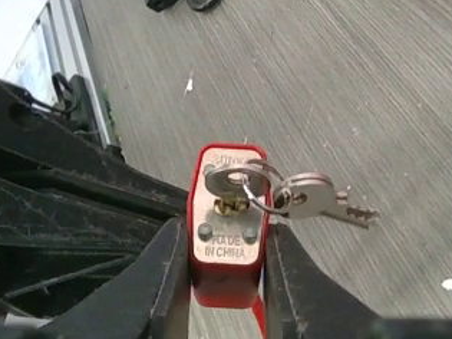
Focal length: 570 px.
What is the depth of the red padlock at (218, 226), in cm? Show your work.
Physical span: about 1.9 cm
Edges: (188, 226), (267, 226)
Apparent span = 267 - 188 = 79 px
Distance from the camera = focal length * physical span / apparent span = 570 * 1.9 / 79 = 13.7 cm
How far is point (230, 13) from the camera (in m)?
0.456
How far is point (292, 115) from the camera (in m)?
0.373
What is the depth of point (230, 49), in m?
0.443
